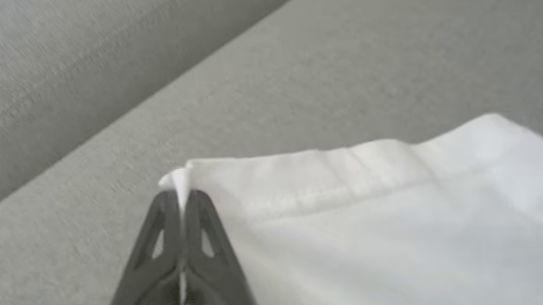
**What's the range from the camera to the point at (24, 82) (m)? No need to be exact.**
0.31 m.

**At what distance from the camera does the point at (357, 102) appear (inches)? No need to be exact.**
9 in.

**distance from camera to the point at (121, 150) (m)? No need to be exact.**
0.23 m.

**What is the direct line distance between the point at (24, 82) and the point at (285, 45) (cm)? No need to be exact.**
20 cm.

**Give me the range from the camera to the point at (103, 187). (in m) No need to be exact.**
0.22 m.

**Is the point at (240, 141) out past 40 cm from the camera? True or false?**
False.

